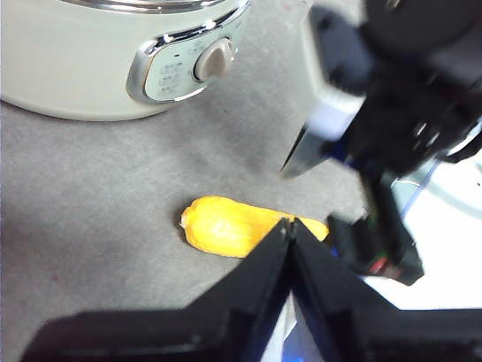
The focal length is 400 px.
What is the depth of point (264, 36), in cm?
49.1
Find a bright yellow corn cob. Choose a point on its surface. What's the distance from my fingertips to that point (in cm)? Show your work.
Where the fingertips would meet: at (289, 231), depth ≈ 13.3 cm
Bright yellow corn cob: at (231, 227), depth ≈ 31.5 cm
Ahead = object depth - fingertip depth = 31.5 - 13.3 = 18.2 cm
Right of the fingertips ≈ -4.6 cm
Down from the fingertips ≈ 3.4 cm
Distance = √(ahead² + right² + down²) = √(18.2² + (-4.6)² + 3.4²) = 19.1 cm
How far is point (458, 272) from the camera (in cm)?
44.0
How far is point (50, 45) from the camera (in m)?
0.248
